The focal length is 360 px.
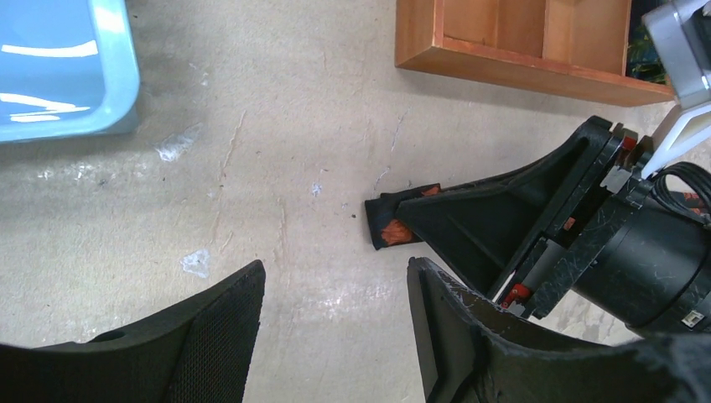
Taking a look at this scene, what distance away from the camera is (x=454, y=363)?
0.10 meters

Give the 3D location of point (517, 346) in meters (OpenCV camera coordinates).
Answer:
(0.027, 0.025, 0.063)

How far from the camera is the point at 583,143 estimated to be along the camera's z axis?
0.15 metres

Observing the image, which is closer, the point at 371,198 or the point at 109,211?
the point at 109,211

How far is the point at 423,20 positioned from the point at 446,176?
4.39 inches

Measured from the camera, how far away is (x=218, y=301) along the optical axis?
0.321 feet

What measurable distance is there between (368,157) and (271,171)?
0.07m

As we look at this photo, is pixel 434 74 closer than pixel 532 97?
Yes

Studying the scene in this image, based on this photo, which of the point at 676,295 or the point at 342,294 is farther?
the point at 342,294

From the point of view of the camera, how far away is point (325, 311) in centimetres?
24.9

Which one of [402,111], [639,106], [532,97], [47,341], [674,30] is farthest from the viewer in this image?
[639,106]

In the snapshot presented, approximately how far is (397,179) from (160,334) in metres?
0.20

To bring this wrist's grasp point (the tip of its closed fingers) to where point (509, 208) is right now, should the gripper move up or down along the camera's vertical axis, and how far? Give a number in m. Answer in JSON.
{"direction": "up", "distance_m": 0.023}

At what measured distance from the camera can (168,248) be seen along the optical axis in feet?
0.68

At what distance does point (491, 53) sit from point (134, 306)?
0.858ft

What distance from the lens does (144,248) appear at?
20.3 centimetres

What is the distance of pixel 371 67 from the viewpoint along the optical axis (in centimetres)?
24.6

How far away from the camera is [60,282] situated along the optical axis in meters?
0.19

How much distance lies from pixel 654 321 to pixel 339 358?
186mm

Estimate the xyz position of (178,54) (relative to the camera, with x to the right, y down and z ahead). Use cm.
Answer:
(-10.3, -8.5, 20.1)

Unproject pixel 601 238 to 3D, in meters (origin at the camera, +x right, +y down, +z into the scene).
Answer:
(0.098, 0.013, 0.146)

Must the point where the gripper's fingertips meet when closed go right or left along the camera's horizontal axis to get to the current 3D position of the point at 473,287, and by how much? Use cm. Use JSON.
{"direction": "right", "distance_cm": 7.0}

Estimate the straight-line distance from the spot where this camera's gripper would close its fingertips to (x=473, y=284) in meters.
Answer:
0.09

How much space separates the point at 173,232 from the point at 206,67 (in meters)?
0.10

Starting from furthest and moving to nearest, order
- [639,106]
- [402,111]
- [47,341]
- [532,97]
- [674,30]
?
[639,106] > [532,97] > [402,111] > [47,341] > [674,30]

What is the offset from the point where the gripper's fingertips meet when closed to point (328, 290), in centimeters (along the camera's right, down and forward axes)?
(-1.5, 3.4, 10.0)

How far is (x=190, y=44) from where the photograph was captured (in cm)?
20.3
